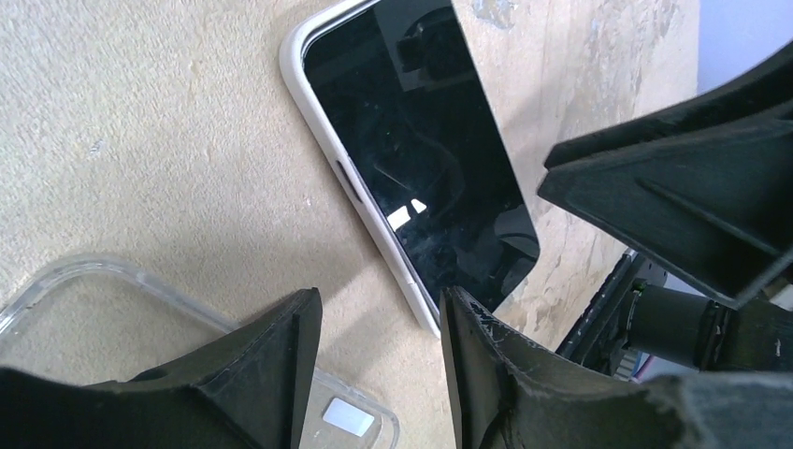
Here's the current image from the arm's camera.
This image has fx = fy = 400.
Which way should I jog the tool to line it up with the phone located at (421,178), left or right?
right
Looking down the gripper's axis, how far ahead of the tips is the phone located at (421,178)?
44 mm
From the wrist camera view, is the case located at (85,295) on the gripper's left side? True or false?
true
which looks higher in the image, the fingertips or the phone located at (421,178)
the phone located at (421,178)
